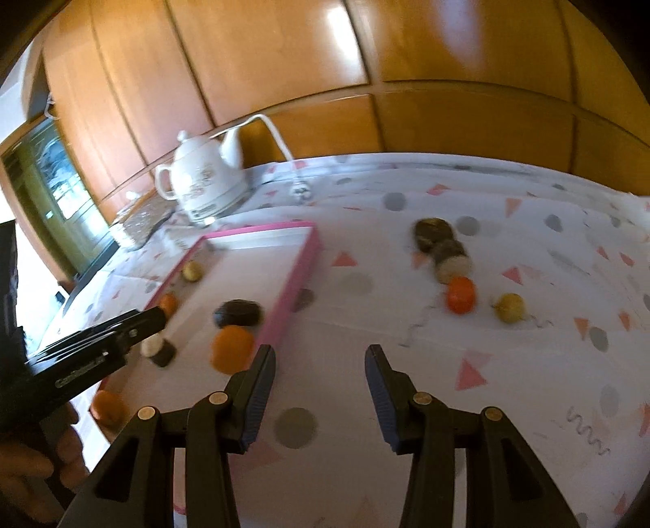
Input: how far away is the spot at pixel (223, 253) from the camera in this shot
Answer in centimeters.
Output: 33.7 centimeters.
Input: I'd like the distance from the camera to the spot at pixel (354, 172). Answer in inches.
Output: Close to 16.4 inches.
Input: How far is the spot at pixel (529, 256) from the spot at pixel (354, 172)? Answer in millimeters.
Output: Around 322 millimeters.
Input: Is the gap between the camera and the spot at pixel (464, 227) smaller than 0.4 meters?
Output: Yes
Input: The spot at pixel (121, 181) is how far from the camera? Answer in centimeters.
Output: It's 74.6 centimeters away.
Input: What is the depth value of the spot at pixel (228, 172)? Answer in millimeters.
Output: I'd estimate 411 millimeters.
